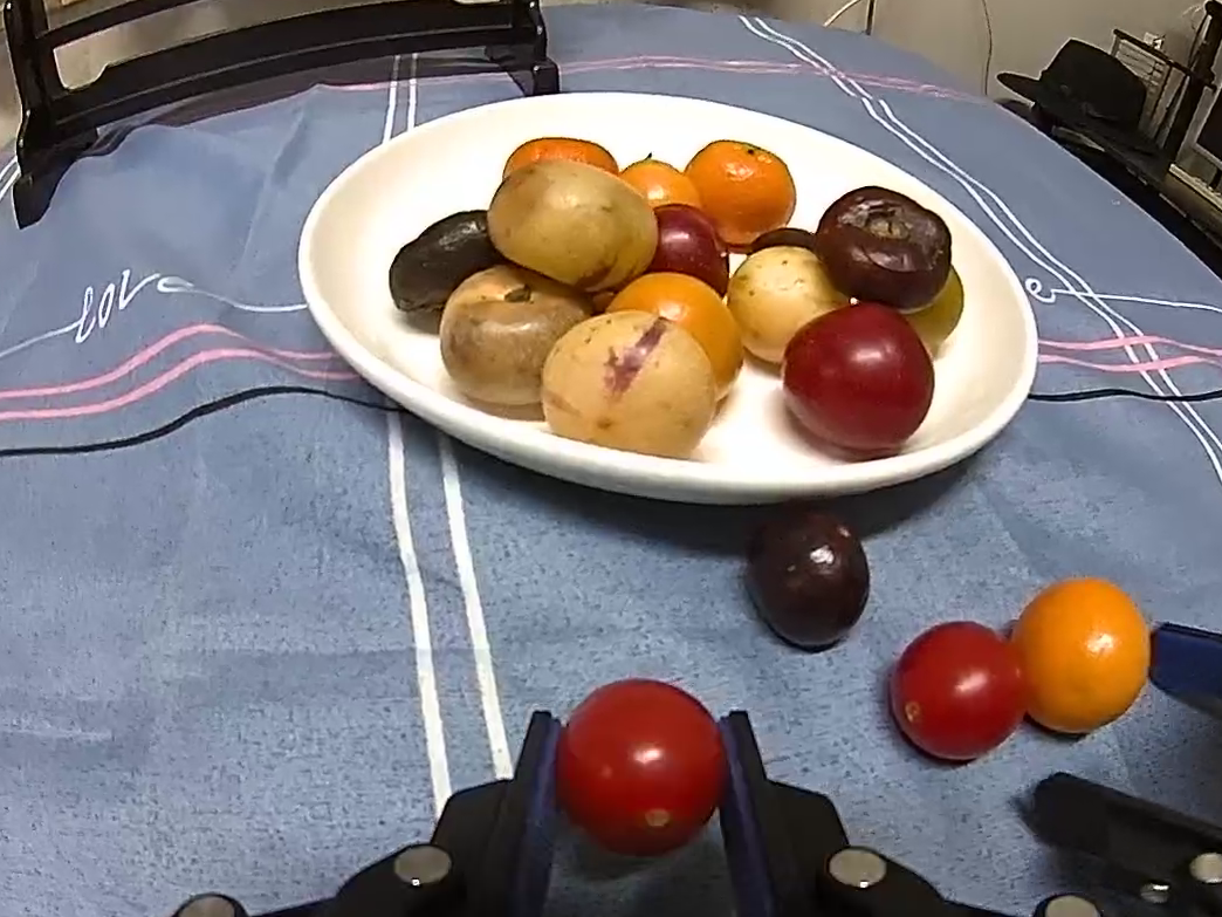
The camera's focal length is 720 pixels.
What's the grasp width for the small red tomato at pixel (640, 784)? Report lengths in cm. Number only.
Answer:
2.6
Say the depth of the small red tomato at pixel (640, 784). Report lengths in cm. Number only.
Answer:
9.9
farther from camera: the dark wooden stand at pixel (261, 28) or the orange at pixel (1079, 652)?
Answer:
dark wooden stand
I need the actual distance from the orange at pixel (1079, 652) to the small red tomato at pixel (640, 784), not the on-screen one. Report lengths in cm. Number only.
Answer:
10.8
